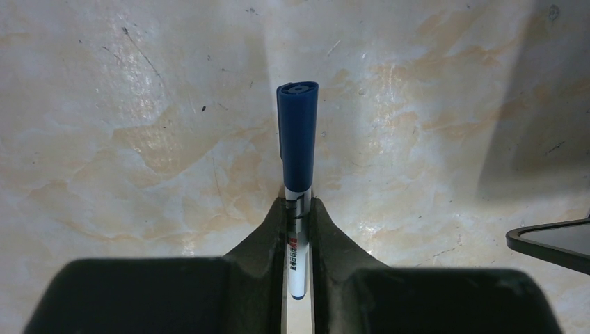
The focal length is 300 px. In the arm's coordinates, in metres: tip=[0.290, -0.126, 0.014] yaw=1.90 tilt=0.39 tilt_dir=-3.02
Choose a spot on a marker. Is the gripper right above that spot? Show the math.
Marker: at (296, 94)
Where the gripper would land: (299, 202)
Offset right in the picture ≈ -0.005 m
Offset up in the picture ≈ 0.066 m
Picture right, in the arm's axes = (cos(yaw), sin(yaw)) = (cos(1.90), sin(1.90)) = (-0.323, 0.946)
Picture up, in the arm's axes = (-sin(yaw), cos(yaw)) = (-0.946, -0.323)
Move = offset right × picture right + offset up × picture up = -0.005 × (-0.323, 0.946) + 0.066 × (-0.946, -0.323) = (-0.061, -0.026) m
Goal = tip + move = (0.290, -0.126) + (-0.061, -0.026) = (0.229, -0.152) m
Length of the move = √((-0.061)² + (-0.026)²) = 0.066 m
Lined up (within 0.02 m)? 0.066 ≥ 0.02, so no
